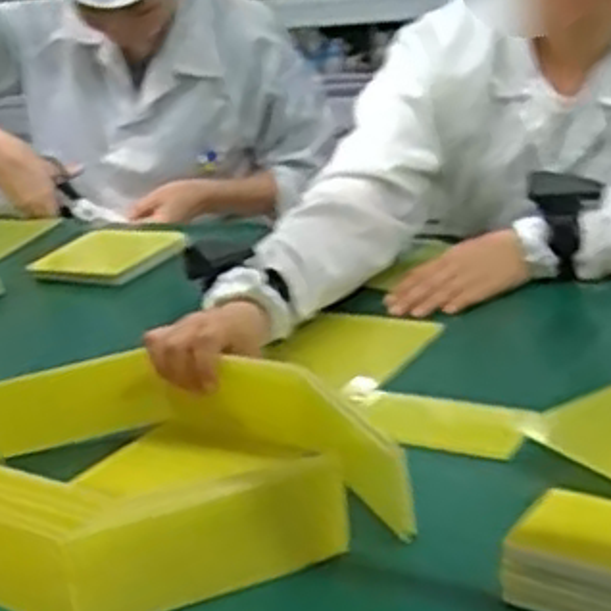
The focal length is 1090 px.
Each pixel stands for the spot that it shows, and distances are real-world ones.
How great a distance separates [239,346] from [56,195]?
2.762ft

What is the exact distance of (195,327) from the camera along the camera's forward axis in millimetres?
864

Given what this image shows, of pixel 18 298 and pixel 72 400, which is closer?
pixel 72 400

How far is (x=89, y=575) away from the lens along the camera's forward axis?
63.7 cm

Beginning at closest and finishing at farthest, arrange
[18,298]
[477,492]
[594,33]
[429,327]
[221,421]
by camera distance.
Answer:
[477,492] → [221,421] → [429,327] → [594,33] → [18,298]

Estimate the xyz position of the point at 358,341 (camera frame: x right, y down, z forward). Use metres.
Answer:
(0.050, 0.034, 1.037)

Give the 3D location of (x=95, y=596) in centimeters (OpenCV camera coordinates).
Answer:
(-12.7, 17.5, 64.0)

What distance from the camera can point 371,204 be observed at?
113.9 centimetres

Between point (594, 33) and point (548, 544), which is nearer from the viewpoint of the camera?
point (548, 544)

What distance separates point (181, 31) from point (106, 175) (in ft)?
0.85

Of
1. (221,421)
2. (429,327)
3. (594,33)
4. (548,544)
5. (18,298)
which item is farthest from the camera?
(18,298)

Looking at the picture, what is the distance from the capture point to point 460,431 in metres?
0.82

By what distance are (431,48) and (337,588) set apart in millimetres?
664

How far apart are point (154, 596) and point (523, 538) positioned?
0.22 meters

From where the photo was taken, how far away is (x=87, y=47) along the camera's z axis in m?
1.65

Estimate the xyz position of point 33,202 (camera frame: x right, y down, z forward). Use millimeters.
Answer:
(-399, -150, 1603)

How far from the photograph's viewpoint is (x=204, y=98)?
5.408 ft

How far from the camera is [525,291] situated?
109.4 centimetres

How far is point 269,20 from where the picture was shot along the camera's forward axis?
1578 millimetres

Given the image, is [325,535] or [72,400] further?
[72,400]

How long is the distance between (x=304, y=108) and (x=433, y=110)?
0.52 meters

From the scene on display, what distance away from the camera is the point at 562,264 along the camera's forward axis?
110.6 centimetres

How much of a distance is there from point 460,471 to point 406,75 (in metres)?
0.52
